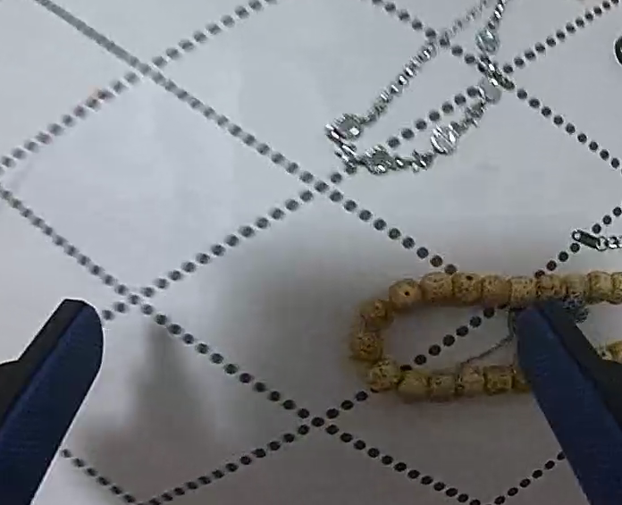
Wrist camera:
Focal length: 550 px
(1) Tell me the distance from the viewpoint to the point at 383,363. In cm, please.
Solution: Approximately 15.1 cm.
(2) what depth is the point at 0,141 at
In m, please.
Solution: I'd estimate 0.152 m.
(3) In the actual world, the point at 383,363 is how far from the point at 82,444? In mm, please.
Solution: Roughly 95 mm in a straight line.
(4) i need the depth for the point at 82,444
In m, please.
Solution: 0.154 m, roughly.
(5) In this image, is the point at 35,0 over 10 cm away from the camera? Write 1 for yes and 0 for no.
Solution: 1
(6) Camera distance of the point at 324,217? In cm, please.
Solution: The point at 324,217 sits about 15.4 cm away.
